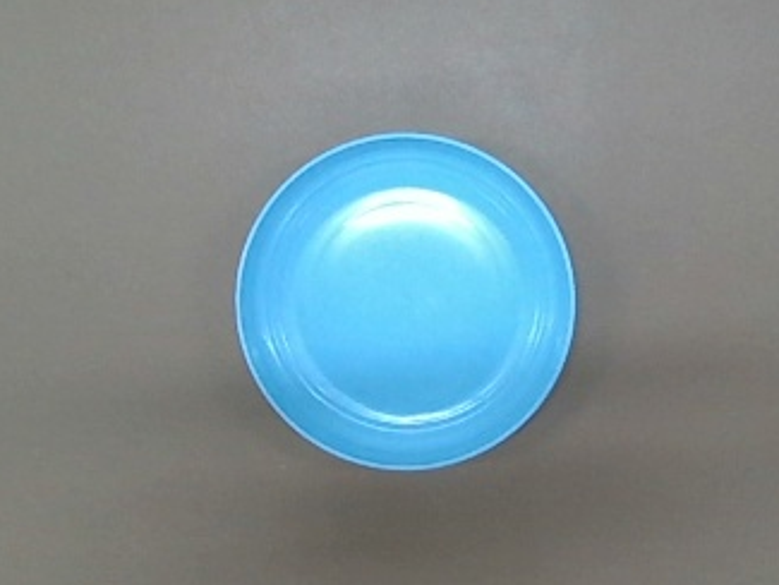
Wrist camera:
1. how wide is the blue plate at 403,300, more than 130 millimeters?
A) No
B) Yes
B
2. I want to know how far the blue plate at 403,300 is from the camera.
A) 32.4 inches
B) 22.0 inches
B
